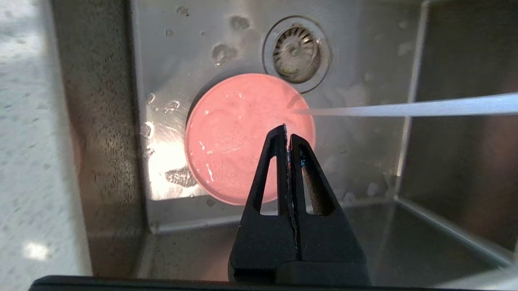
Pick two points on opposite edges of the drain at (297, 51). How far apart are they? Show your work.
Physical size: about 11.2 cm
Edge pixels: (268, 34), (327, 68)
Size in the image = sqrt((327 - 268)^2 + (68 - 34)^2) = 68 px
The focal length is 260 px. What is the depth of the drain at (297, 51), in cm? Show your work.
Depth = focal length * physical size / size in the image = 260 * 11.2 / 68 = 42.8 cm
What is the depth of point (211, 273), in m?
0.337
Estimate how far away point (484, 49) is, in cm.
39.2
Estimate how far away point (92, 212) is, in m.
0.196
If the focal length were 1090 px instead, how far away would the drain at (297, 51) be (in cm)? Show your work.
Depth = focal length * physical size / size in the image = 1090 * 11.2 / 68 = 179.5 cm
